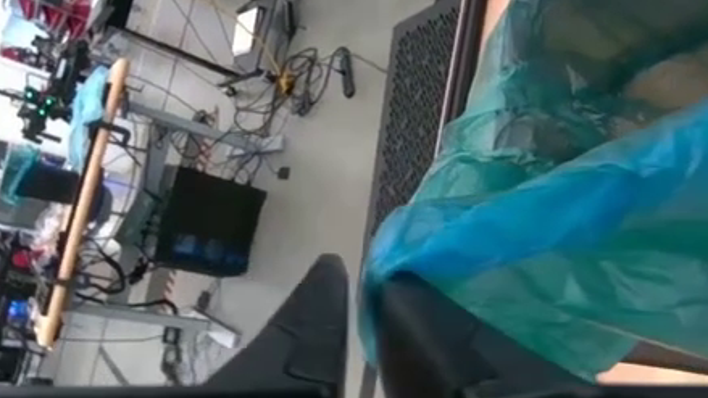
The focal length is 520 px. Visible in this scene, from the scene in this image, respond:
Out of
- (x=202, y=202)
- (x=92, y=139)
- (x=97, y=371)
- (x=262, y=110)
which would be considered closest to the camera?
(x=92, y=139)

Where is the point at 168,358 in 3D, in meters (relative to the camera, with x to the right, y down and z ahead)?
(-1.127, 0.966, 3.086)

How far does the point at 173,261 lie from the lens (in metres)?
2.42

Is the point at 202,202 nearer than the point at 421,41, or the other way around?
the point at 421,41

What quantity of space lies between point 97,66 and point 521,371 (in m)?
2.80

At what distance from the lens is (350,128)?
2269 millimetres

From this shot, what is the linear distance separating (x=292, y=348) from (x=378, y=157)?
1005 mm

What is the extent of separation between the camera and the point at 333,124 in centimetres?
238.4

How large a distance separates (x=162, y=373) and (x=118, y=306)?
2.508 ft

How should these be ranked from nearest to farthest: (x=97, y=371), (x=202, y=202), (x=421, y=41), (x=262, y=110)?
(x=421, y=41) → (x=202, y=202) → (x=262, y=110) → (x=97, y=371)

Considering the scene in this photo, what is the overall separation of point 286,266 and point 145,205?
2.488 feet

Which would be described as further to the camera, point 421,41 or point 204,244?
point 204,244

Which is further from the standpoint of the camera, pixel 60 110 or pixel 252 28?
pixel 252 28

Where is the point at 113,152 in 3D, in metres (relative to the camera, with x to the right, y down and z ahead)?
(-1.183, -0.229, 2.475)

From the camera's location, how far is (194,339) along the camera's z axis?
2.92 meters

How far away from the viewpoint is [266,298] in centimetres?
243.8

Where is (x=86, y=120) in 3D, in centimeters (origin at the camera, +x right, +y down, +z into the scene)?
(-115.8, -34.1, 216.1)

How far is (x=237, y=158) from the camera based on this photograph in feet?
9.44

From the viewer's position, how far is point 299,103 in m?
2.69

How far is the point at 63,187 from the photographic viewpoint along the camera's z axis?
89.21 inches

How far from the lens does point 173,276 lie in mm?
3392

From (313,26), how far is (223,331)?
167.4 centimetres

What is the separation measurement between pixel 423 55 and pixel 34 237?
2249mm
